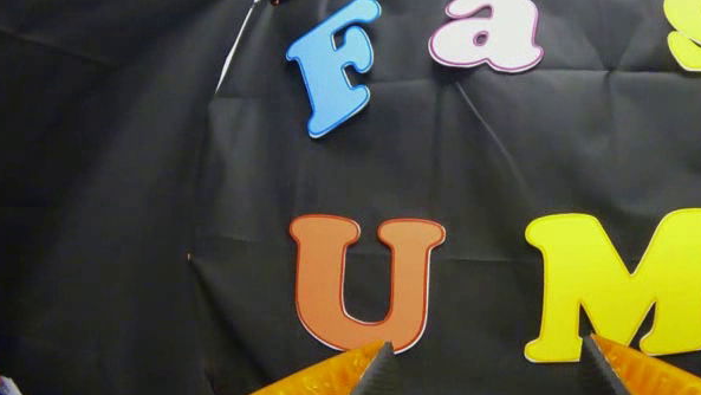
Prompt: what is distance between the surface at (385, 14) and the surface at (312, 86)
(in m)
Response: 0.241 metres

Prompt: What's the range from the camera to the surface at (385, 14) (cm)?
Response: 75.3 centimetres

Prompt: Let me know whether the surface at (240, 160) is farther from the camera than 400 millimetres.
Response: yes

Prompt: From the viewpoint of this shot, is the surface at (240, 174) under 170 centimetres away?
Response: yes

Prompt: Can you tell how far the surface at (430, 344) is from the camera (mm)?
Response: 589 millimetres

